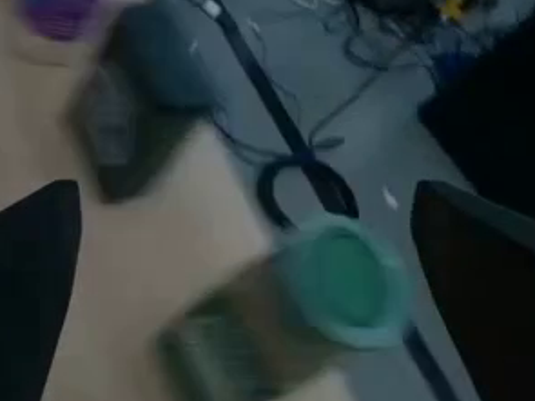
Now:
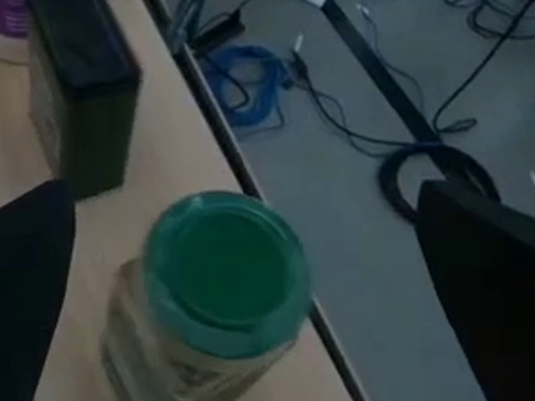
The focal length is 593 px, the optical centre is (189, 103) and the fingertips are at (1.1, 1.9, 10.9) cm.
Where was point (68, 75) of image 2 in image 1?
[166, 94]
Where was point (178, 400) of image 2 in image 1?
[275, 386]
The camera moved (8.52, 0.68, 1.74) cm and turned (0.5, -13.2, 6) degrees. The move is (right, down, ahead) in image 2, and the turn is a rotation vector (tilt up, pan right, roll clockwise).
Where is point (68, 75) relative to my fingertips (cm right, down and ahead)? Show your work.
Match in image 1: (166, 94)
Lens distortion: small
With the camera's turn undone = (166, 94) rotated by (-0.5, 13.2, -6) degrees = (303, 94)
Disparity in x = 303 - 68 = 235 px
Pixels from centre = 303 - 189 = 114 px
Depth = (focal length * move right - pixels from centre * move ahead) / disparity = (593 * 8.52 - 114 * 1.74) / 235 = (5052.36 - 198.36) / 235 = 4854 / 235 = 20.7 cm
Right of the camera = (x - centre x) * depth / focal length = (68 - 189) * 20.7 / 593 = -4.2 cm
Down from the camera = (y - centre y) * depth / focal length = (75 - 103) * 20.7 / 593 = -1.0 cm
From the fingertips = (right, down, depth) - fingertips = (-4.2, -1.0, 20.7) - (1.1, 1.9, 10.9) = (-5.3, -2.9, 9.8) cm
If I closed now, would that point be between the fingertips? no
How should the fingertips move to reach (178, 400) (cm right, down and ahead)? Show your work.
Match in image 1: (275, 386)
Lens distortion: small
With the camera's turn undone = (275, 386) rotated by (-0.5, 13.2, -6) degrees = (455, 394)
Disparity in x = 455 - 178 = 277 px
Pixels from centre = 455 - 189 = 266 px
Depth = (focal length * move right - pixels from centre * move ahead) / disparity = (593 * 8.52 - 266 * 1.74) / 277 = (5052.36 - 462.84) / 277 = 4589.52 / 277 = 16.6 cm
Right of the camera = (x - centre x) * depth / focal length = (178 - 189) * 16.6 / 593 = -0.3 cm
Down from the camera = (y - centre y) * depth / focal length = (400 - 103) * 16.6 / 593 = 8.3 cm
From the fingertips = (right, down, depth) - fingertips = (-0.3, 8.3, 16.6) - (1.1, 1.9, 10.9) = (-1.4, 6.4, 5.7) cm
If I closed now, would that point be between the fingertips? no
